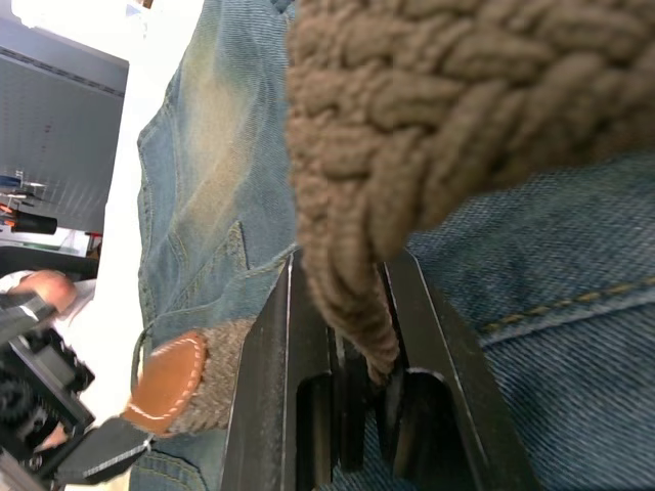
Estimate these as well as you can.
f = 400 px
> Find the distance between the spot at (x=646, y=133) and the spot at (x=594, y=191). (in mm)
That's roughly 33 millimetres.
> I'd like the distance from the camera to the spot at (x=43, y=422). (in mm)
It's 175 millimetres away.
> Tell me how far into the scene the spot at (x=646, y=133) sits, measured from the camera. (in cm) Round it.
Its depth is about 5 centimetres.
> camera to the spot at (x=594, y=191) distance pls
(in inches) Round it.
The depth is 3 inches.
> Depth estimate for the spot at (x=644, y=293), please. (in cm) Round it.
Around 7 centimetres.
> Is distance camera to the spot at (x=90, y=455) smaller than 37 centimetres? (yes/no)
yes
